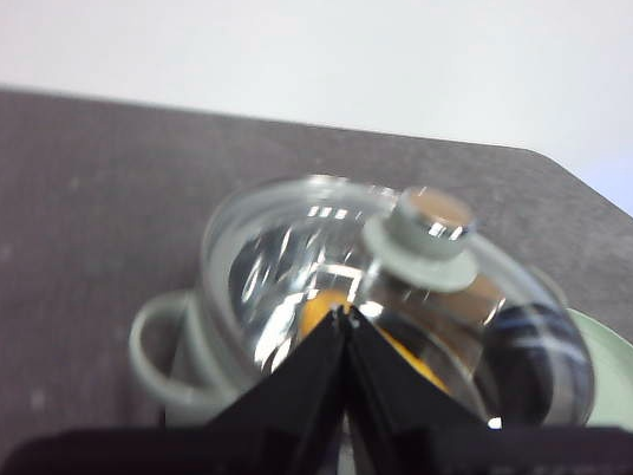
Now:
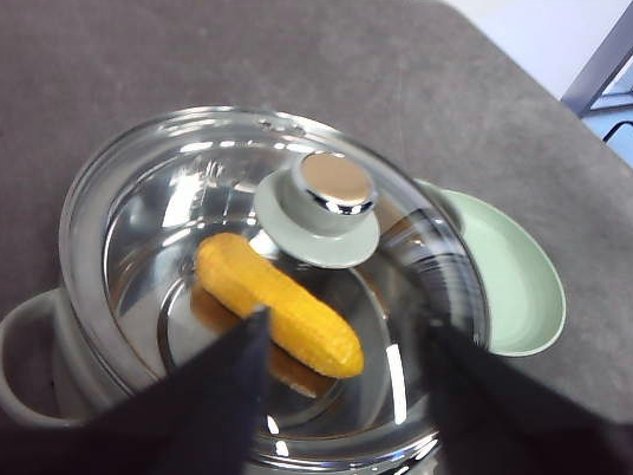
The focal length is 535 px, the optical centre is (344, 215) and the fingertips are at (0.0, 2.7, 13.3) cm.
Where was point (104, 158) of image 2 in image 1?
[236, 204]
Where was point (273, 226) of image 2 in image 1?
[383, 248]
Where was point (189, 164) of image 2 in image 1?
[306, 231]
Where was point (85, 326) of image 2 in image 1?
[214, 307]
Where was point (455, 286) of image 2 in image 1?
[557, 356]
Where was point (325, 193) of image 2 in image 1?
[431, 213]
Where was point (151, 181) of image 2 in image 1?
[274, 234]
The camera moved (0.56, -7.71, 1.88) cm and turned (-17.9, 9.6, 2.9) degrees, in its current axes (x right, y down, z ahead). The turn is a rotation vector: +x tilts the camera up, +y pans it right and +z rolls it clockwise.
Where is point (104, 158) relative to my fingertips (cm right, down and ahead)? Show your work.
Match in image 1: (236, 204)
Lens distortion: small
Without the rotation = (236, 204) rotated by (17.9, -9.6, -2.9) degrees = (123, 33)
Shift in y = 33 - 158 = -125 px
Pixels from centre = 33 - 215 = -182 px
Depth = (focal length · move down - pixels from centre · move ahead) / shift = (535 · (-7.71) - (-182) · 1.88) / (-125) = (-4124.85 - (-342.16)) / (-125) = -3782.69 / (-125) = 30.3 cm
Right of the camera = (x - centre x) · depth / focal length = (104 - 344) · 30.3 / 535 = -13.6 cm
Down from the camera = (y - centre y) · depth / focal length = (158 - 215) · 30.3 / 535 = -3.2 cm
Offset = (right, down, depth) - fingertips = (-13.6, -3.2, 30.3) - (0.0, 2.7, 13.3) = (-13.6, -5.9, 17.0) cm
Is that point where the fingertips would close? no
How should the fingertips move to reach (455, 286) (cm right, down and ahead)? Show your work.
Match in image 1: (557, 356)
Lens distortion: small
Without the rotation = (557, 356) rotated by (17.9, -9.6, -2.9) degrees = (456, 175)
Shift in y = 175 - 286 = -111 px
Pixels from centre = 175 - 215 = -40 px
Depth = (focal length · move down - pixels from centre · move ahead) / shift = (535 · (-7.71) - (-40) · 1.88) / (-111) = (-4124.85 - (-75.2)) / (-111) = -4049.65 / (-111) = 36.5 cm
Right of the camera = (x - centre x) · depth / focal length = (455 - 344) · 36.5 / 535 = 7.6 cm
Down from the camera = (y - centre y) · depth / focal length = (286 - 215) · 36.5 / 535 = 4.8 cm
Offset = (right, down, depth) - fingertips = (7.6, 4.8, 36.5) - (0.0, 2.7, 13.3) = (7.6, 2.1, 23.2) cm
Is that point where the fingertips would close? no
